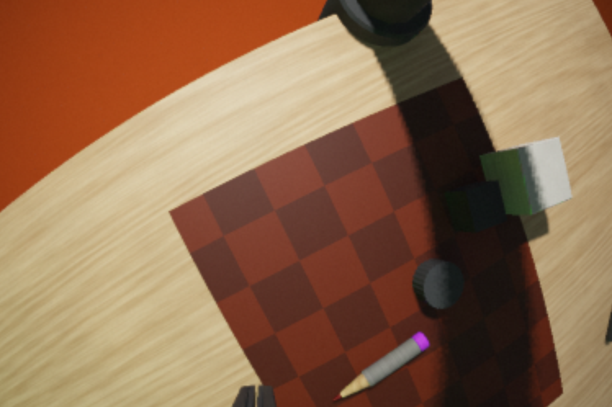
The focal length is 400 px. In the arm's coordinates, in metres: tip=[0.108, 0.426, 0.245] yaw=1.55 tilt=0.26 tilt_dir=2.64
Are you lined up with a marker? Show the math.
Marker: at (387, 365)
Going straight down, the gripper lands at: (244, 278)
Offset right in the picture ≈ 0.116 m
Offset up in the picture ≈ -0.079 m
Picture right, in the arm's axes = (cos(yaw), sin(yaw)) = (cos(1.55), sin(1.55)) = (0.021, 1.000)
Picture up, in the arm's axes = (-sin(yaw), cos(yaw)) = (-1.000, 0.021)
Move = offset right × picture right + offset up × picture up = 0.116 × (0.021, 1.000) + (-0.079) × (-1.000, 0.021) = (0.081, 0.114) m
Target = tip + move = (0.108, 0.426) + (0.081, 0.114) = (0.189, 0.540) m
Distance to move = √(0.081² + 0.114²) = 0.140 m
Lined up (within 0.02 m)? 0.140 ≥ 0.02, so no
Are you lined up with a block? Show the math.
Block: at (529, 175)
Going straight down, the gripper lands at: (244, 278)
Offset right in the picture ≈ 0.227 m
Offset up in the picture ≈ 0.080 m
Picture right, in the arm's axes = (cos(yaw), sin(yaw)) = (cos(1.55), sin(1.55)) = (0.021, 1.000)
Picture up, in the arm's axes = (-sin(yaw), cos(yaw)) = (-1.000, 0.021)
Move = offset right × picture right + offset up × picture up = 0.227 × (0.021, 1.000) + 0.080 × (-1.000, 0.021) = (-0.075, 0.229) m
Target = tip + move = (0.108, 0.426) + (-0.075, 0.229) = (0.033, 0.655) m
Distance to move = √((-0.075)² + 0.229²) = 0.241 m
Lined up (within 0.02 m)? 0.241 ≥ 0.02, so no
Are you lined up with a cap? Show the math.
Cap: at (437, 283)
Going straight down, the gripper lands at: (244, 278)
Offset right in the picture ≈ 0.156 m
Offset up in the picture ≈ -0.009 m
Picture right, in the arm's axes = (cos(yaw), sin(yaw)) = (cos(1.55), sin(1.55)) = (0.021, 1.000)
Picture up, in the arm's axes = (-sin(yaw), cos(yaw)) = (-1.000, 0.021)
Move = offset right × picture right + offset up × picture up = 0.156 × (0.021, 1.000) + (-0.009) × (-1.000, 0.021) = (0.012, 0.156) m
Target = tip + move = (0.108, 0.426) + (0.012, 0.156) = (0.120, 0.582) m
Distance to move = √(0.012² + 0.156²) = 0.156 m
Lined up (within 0.02 m)? 0.156 ≥ 0.02, so no
